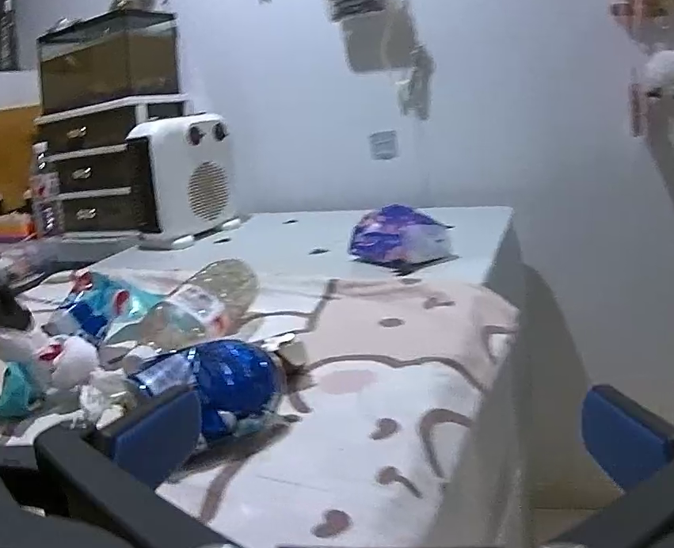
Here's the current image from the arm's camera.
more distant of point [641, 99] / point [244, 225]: Point [244, 225].
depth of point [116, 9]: 119.9 centimeters.
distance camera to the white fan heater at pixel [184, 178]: 104.5 centimeters.
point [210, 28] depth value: 125.2 centimeters.
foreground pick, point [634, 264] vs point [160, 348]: Point [160, 348].
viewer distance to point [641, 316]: 108.2 centimeters.
